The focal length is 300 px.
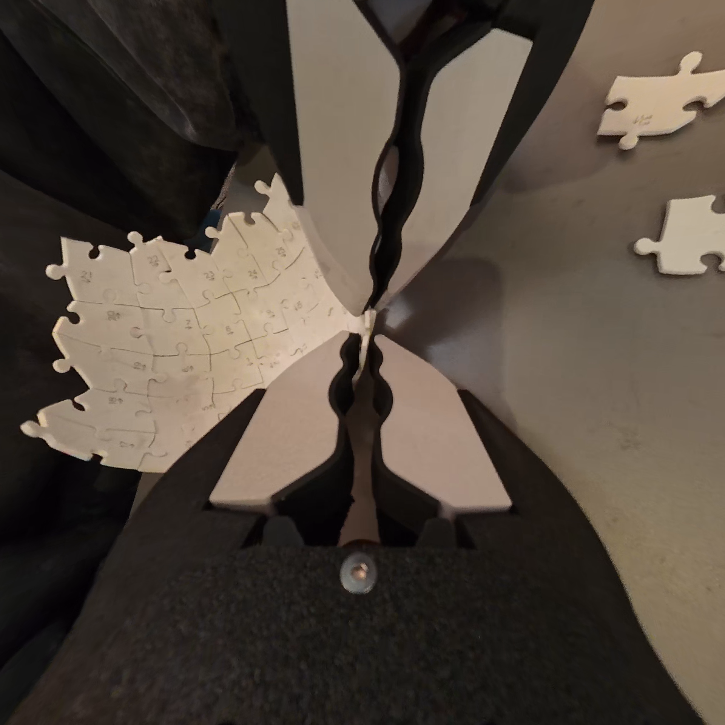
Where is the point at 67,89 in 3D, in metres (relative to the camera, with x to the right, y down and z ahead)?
(-0.190, -0.175, 0.196)

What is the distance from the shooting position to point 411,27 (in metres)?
0.09

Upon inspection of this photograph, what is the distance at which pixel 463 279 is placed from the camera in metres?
0.14

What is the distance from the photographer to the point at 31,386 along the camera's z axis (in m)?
0.22

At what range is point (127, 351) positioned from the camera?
14.0 cm

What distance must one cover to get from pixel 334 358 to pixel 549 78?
0.334 ft

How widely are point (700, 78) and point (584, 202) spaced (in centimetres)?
5.0

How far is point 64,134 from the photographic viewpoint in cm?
21.5

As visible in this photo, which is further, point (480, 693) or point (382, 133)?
point (382, 133)

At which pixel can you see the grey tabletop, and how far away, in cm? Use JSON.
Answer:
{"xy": [588, 392], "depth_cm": 11.3}

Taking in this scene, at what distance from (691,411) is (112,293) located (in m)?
0.23

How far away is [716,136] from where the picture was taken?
4.22 inches

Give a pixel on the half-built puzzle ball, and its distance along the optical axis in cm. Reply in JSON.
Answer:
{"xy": [164, 345], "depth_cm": 14.9}

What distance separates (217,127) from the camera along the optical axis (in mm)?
214

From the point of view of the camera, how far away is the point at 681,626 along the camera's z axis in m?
0.09

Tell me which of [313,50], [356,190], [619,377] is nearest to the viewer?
[313,50]

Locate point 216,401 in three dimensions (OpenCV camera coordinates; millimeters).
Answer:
(-75, 20, 156)

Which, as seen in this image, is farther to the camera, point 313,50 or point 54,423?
point 54,423

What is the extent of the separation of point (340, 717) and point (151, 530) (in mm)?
45
